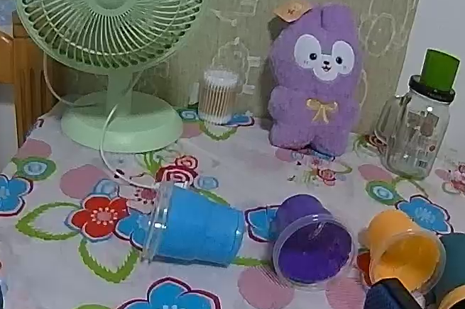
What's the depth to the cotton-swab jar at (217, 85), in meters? 0.648 meters.
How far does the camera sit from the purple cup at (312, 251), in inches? 16.0 inches.
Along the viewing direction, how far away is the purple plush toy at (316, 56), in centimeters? 58.9 centimeters.
